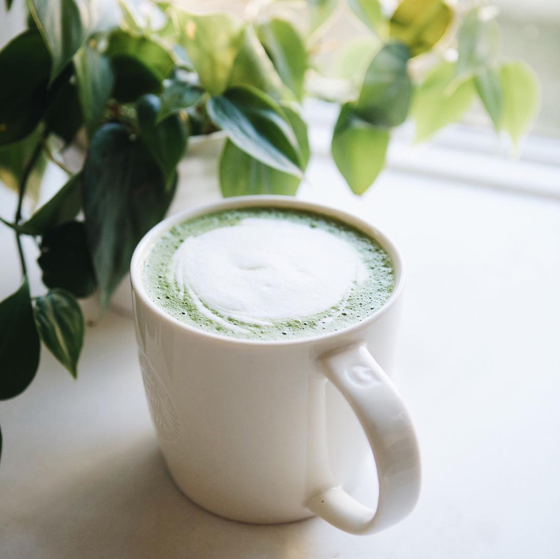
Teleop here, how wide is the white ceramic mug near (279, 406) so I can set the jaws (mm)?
About 104 millimetres.

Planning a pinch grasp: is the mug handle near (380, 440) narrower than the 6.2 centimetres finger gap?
Yes.

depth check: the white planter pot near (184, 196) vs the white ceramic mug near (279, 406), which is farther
The white planter pot.

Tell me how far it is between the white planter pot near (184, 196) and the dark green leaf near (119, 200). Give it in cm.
About 3.9 centimetres.

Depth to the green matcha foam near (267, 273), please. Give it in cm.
About 35.6 centimetres.

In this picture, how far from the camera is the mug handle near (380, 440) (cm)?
About 30.8 centimetres.

